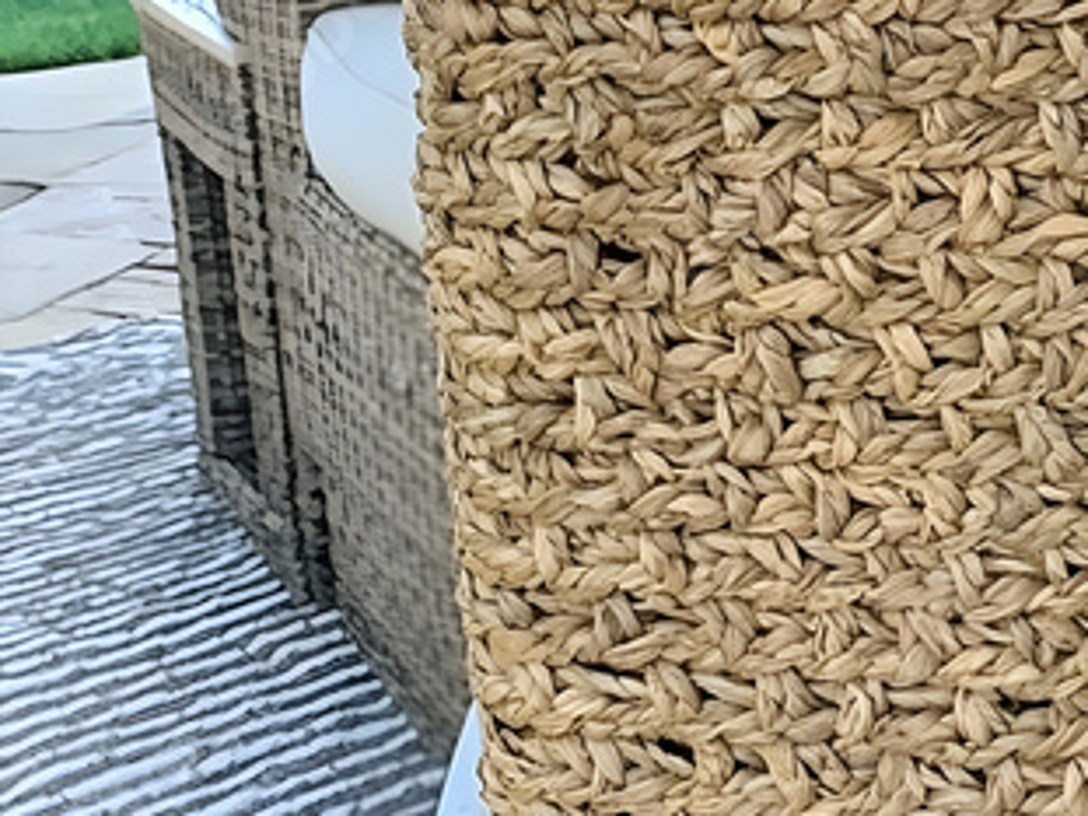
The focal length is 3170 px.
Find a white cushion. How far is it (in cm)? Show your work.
Position in the image: (365, 117)
Edge pixels: (344, 8), (390, 236)
Size in pixels = √((390 - 344)² + (236 - 8)²) = 233 px
Actual size ≈ 15.3 cm
Depth = focal length · actual size / size in pixels = 3170 · 15.3 / 233 = 208.2 cm
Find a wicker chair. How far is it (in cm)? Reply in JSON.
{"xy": [344, 267], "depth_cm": 217.7}
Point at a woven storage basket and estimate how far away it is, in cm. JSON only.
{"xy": [872, 408], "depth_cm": 97.6}
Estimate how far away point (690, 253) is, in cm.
96.6
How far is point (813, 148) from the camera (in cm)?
95.2
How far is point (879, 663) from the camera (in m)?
0.999
